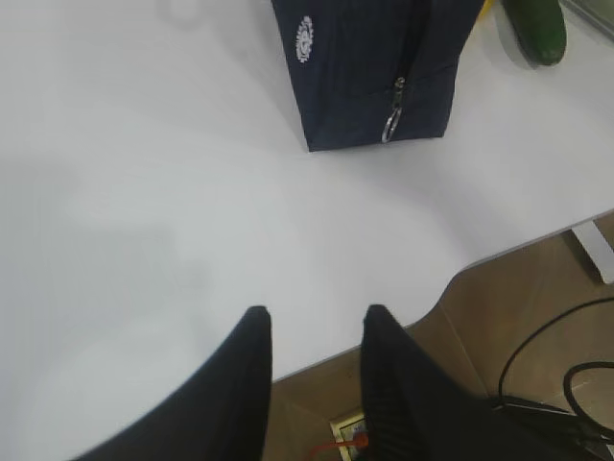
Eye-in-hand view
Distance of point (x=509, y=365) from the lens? 116.1 centimeters.
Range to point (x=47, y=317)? 34.7 centimeters.
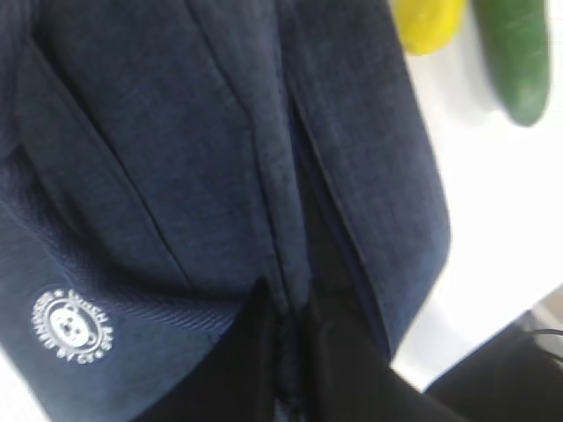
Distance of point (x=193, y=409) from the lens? 6.3 centimeters.
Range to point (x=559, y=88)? 33.7 centimeters.
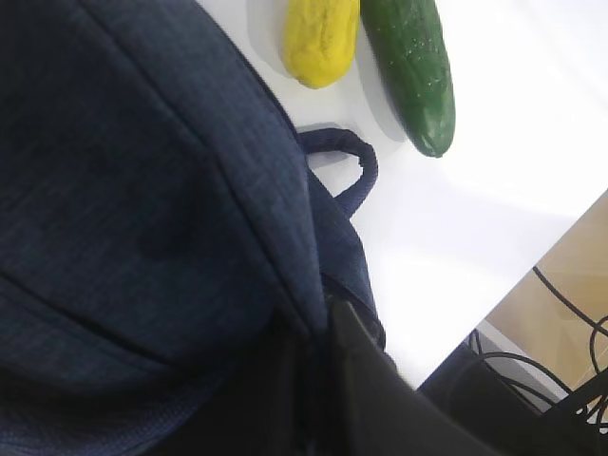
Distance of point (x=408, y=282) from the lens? 35.6 centimeters.
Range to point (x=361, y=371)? 8.4 centimeters.
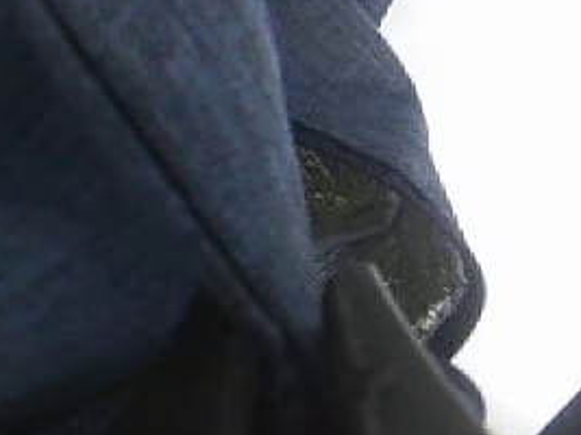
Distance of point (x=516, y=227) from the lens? 36.2 centimeters.
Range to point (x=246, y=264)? 10.0 centimeters.
